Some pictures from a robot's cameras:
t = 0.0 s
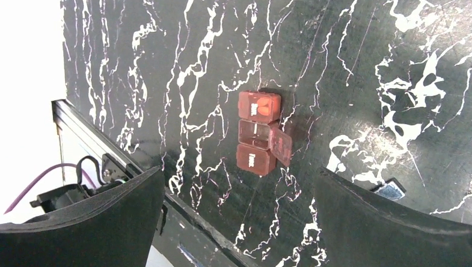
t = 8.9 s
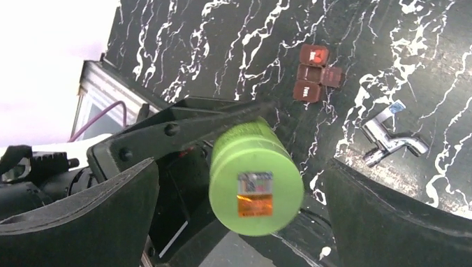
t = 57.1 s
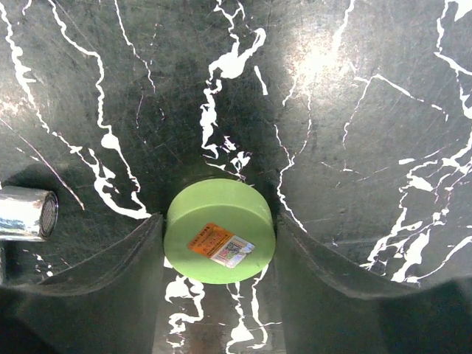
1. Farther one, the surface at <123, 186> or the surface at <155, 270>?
the surface at <123, 186>
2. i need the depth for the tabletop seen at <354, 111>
12.6 cm
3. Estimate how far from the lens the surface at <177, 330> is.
20.4 cm
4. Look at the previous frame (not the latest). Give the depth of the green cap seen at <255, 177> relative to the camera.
15.6 cm
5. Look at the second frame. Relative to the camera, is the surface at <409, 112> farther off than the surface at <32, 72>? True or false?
false
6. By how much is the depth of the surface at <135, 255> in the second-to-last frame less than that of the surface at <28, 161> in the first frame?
52.7 cm
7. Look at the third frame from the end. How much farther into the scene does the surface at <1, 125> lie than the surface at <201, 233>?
15.8 cm
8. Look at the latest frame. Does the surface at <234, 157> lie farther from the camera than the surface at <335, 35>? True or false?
true
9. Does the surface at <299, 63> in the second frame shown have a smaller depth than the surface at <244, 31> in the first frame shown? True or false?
false
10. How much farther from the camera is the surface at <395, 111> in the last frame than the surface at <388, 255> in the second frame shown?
4.6 cm
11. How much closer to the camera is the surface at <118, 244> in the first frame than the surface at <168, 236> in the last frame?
3.8 cm
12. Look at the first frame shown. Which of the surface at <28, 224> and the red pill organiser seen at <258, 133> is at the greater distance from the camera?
the red pill organiser seen at <258, 133>
